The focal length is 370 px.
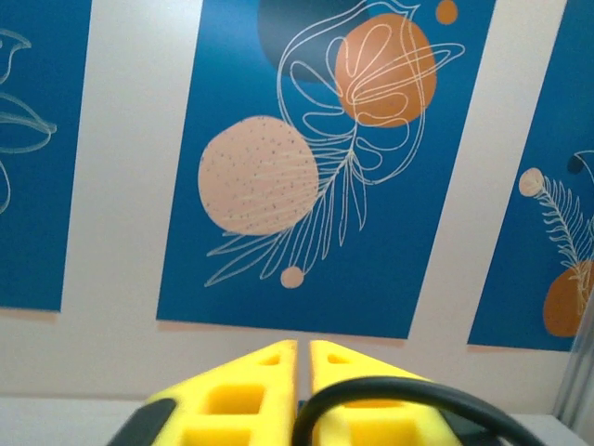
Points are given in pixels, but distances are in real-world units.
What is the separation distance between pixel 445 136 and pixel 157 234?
45.7 centimetres

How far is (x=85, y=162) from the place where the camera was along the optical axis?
1.514ft

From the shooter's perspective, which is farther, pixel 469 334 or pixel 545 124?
pixel 469 334

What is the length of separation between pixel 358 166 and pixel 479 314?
36.1cm

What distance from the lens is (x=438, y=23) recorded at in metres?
0.533

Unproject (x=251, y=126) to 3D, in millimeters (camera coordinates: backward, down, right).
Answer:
(-500, -131, -62)

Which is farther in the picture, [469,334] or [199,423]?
[469,334]

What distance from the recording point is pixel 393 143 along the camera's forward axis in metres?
0.553

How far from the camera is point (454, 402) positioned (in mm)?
61

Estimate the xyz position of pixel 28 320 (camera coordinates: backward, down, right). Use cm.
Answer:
(-48.3, 13.0, -36.0)

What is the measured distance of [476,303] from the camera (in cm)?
64.9

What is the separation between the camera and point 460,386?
679 millimetres

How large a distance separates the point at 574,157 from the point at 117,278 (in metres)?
0.772

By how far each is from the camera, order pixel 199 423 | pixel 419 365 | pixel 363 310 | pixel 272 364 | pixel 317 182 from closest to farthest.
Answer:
1. pixel 199 423
2. pixel 272 364
3. pixel 317 182
4. pixel 363 310
5. pixel 419 365

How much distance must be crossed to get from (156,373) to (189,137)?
0.348 m

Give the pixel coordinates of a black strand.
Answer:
(399, 390)

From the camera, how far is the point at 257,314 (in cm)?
55.8

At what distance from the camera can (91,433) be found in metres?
0.462
